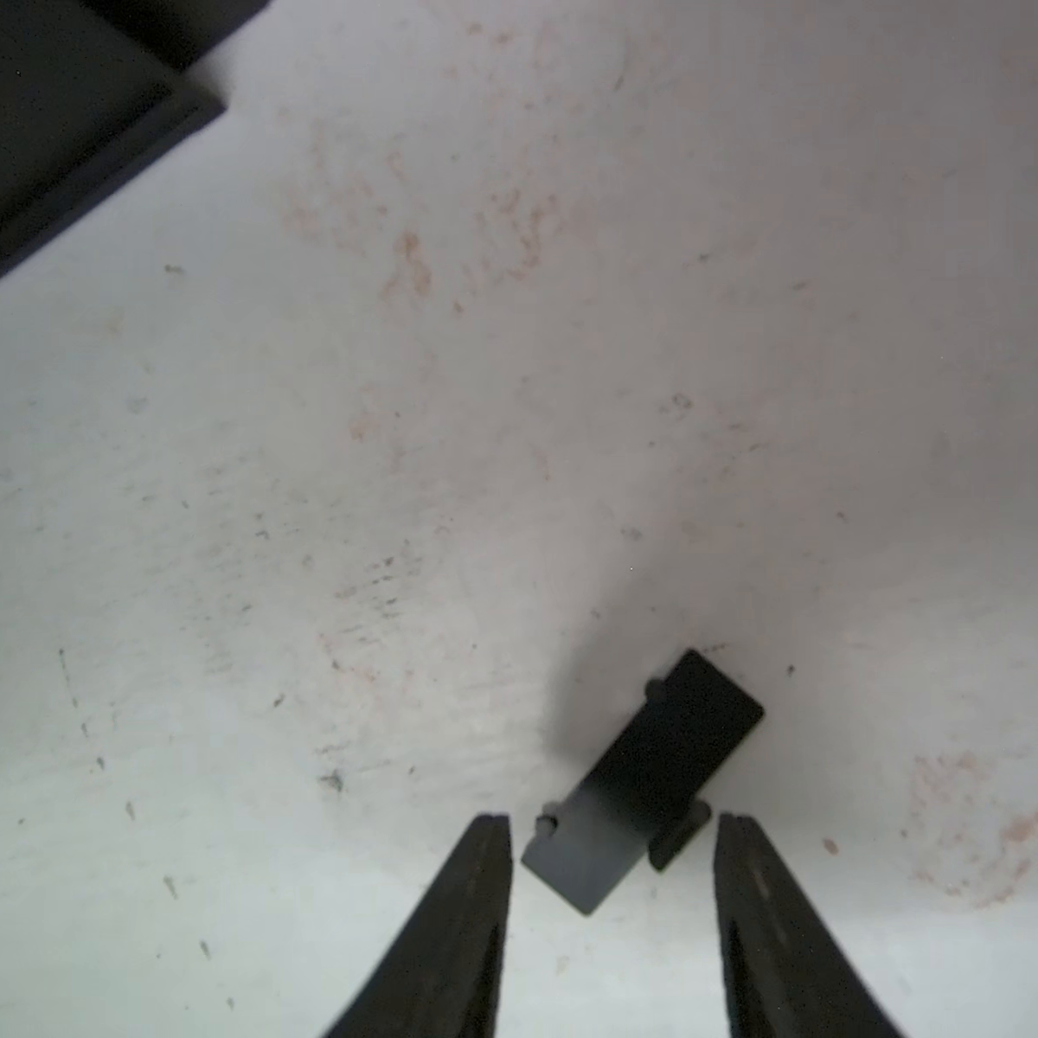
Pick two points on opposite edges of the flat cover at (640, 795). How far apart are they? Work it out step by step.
Real size ~ 5.5 cm
Edges: (559, 895), (733, 682)
Size in pixels = sqrt((733 - 559)**2 + (895 - 682)**2) = 275 px
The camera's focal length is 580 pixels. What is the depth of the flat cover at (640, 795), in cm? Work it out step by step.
Depth = focal length * real size / size in pixels = 580 * 5.5 / 275 = 11.6 cm
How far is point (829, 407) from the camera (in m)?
0.096
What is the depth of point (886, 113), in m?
0.088
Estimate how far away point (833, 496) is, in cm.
9.8
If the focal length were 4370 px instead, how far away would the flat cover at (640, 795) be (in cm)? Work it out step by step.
Depth = focal length * real size / size in pixels = 4370 * 5.5 / 275 = 87.4 cm
